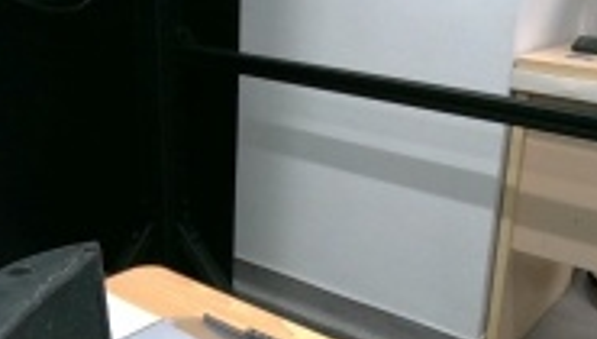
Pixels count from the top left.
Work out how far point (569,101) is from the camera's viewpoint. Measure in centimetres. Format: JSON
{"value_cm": 131.5}
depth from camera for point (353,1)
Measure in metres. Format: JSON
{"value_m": 1.581}
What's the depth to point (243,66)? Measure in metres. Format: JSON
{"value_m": 1.455}
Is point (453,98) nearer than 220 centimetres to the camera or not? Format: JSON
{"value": true}
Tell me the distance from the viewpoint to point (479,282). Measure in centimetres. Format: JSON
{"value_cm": 154.2}
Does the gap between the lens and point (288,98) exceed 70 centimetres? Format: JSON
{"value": true}
